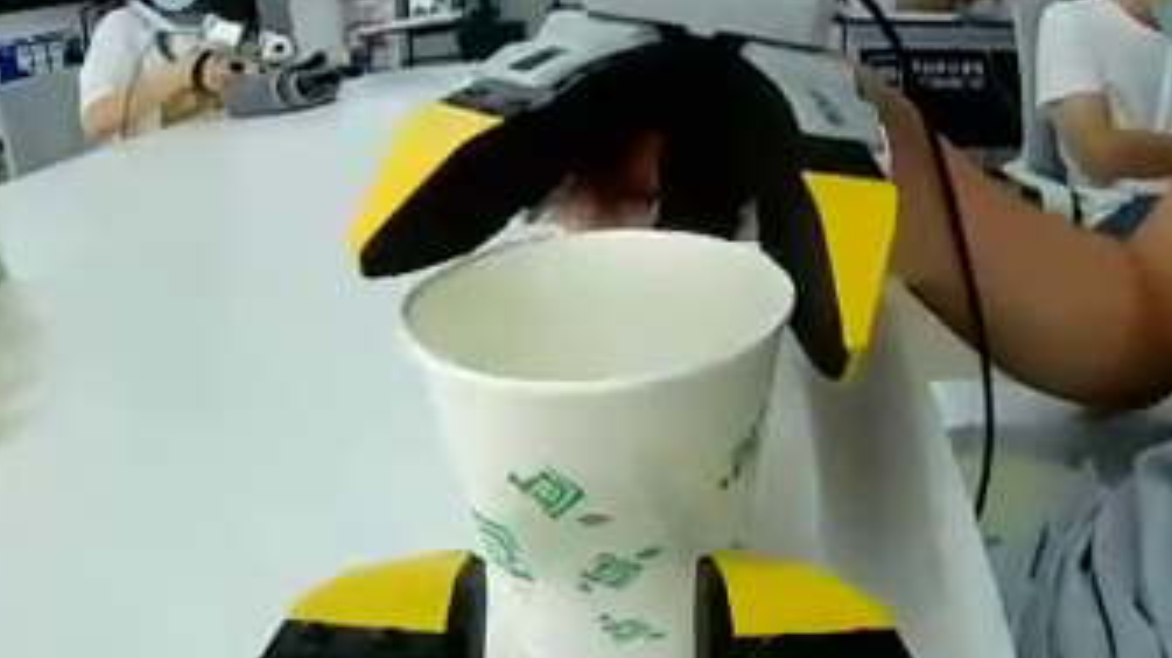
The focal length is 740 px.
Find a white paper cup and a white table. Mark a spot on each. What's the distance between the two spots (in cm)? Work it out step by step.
White paper cup: pixel (599, 439), depth ~ 11.6 cm
White table: pixel (92, 502), depth ~ 20.1 cm
Offset in the image plane ~ 18.9 cm
Depth offset = 20.1 - 11.6 = 8.5 cm
Distance = sqrt(offset in the image plane**2 + depth offset**2) = sqrt(18.9**2 + 8.5**2) = 20.7 cm
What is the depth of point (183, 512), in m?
0.200
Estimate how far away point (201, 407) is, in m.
0.267
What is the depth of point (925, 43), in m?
2.742
